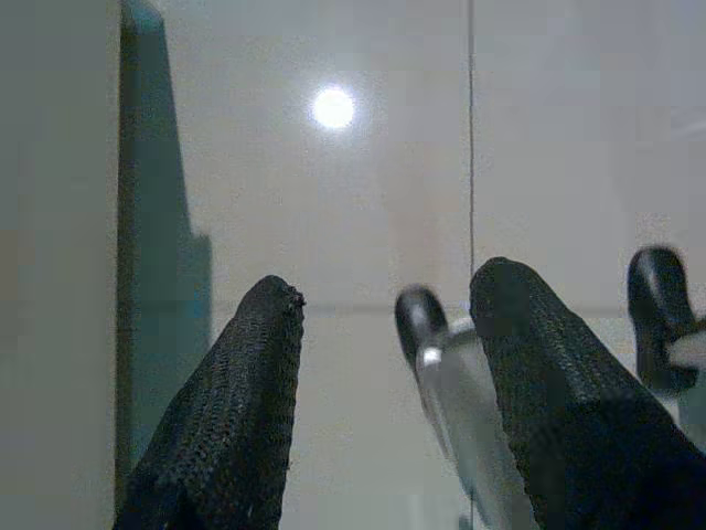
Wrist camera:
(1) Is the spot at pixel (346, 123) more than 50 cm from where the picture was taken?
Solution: yes
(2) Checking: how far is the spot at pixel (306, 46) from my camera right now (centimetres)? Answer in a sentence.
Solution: It's about 66.8 cm away.
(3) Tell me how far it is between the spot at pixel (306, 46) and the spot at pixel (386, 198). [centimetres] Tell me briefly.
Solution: Around 25.8 cm, point to point.
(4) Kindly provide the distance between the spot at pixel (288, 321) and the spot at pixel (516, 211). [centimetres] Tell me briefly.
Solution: Best guess: 60.9 cm.
